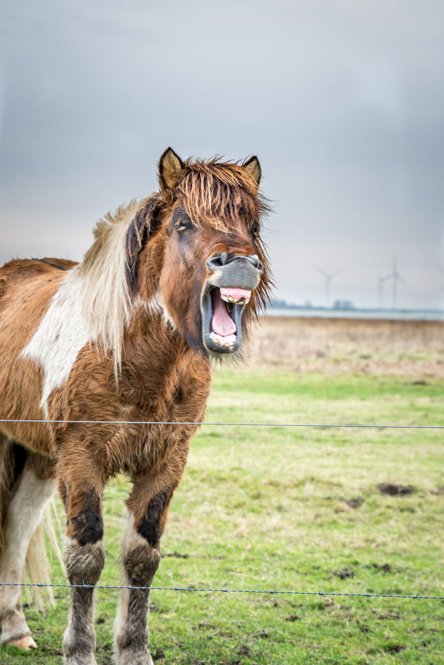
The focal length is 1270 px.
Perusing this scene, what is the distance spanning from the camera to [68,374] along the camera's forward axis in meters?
6.36

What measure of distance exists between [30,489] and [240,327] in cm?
315

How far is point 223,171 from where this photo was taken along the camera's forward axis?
6.05 metres

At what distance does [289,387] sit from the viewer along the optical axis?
30.1 m

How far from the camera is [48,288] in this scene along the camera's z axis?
7.86 m

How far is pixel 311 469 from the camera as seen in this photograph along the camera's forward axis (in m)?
16.7

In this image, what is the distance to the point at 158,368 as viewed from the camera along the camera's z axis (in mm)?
6316

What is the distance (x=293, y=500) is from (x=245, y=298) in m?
9.56

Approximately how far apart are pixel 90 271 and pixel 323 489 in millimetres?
8912

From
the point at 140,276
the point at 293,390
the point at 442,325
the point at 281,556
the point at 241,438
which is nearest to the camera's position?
the point at 140,276

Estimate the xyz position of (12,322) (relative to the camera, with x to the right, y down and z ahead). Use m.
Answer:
(-1.30, -0.06, 7.86)

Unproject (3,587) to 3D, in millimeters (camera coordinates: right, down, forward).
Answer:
(-1403, 1640, 8133)

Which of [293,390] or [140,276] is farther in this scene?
[293,390]

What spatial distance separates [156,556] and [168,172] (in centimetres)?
210

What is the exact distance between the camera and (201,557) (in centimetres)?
1114

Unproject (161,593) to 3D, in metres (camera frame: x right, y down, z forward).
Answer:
(-0.47, 2.04, 9.86)

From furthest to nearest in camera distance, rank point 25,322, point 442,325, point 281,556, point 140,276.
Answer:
point 442,325 > point 281,556 > point 25,322 > point 140,276

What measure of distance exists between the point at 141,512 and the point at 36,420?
0.77 m

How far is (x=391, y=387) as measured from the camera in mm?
30750

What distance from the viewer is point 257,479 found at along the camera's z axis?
1569 centimetres

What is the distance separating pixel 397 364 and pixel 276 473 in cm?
2290

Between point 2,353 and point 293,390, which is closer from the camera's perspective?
point 2,353

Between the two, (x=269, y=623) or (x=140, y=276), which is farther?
(x=269, y=623)
